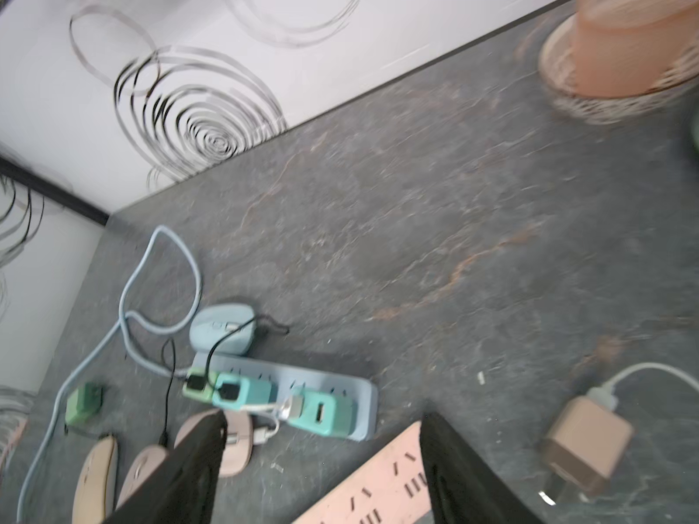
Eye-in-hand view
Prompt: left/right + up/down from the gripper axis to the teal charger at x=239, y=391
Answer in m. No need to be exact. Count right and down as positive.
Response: [-0.07, 0.12]

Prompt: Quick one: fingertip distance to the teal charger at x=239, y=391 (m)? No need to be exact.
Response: 0.18

